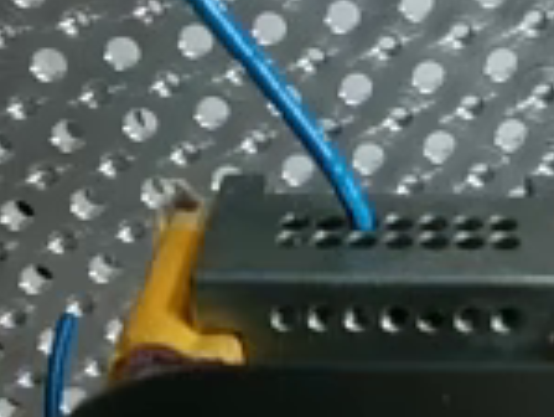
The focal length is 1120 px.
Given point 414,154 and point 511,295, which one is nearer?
point 511,295

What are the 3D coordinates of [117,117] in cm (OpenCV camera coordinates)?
(-4.6, -2.6, 32.9)

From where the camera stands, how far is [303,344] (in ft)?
0.396

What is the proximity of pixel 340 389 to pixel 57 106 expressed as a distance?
25.1 cm

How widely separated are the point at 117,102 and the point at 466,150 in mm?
104

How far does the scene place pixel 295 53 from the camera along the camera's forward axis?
1.075ft

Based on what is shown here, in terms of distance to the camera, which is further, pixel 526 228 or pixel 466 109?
pixel 466 109

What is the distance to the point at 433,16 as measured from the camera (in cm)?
32.2

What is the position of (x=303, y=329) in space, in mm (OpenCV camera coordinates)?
(3, 13, 120)

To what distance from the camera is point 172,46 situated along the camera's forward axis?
32.5cm

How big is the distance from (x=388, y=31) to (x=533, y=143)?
0.182ft

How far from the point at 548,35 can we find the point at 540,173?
1.65 inches

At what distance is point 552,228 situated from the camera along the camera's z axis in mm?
122

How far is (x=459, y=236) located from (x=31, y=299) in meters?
0.244

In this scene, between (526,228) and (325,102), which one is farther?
(325,102)

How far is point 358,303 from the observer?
0.384 ft

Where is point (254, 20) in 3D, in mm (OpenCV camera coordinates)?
(-6, -54, 323)

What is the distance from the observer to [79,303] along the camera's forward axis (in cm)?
34.6

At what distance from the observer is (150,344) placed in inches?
4.56

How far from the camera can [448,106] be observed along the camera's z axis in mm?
331

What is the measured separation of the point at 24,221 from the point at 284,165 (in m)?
0.078
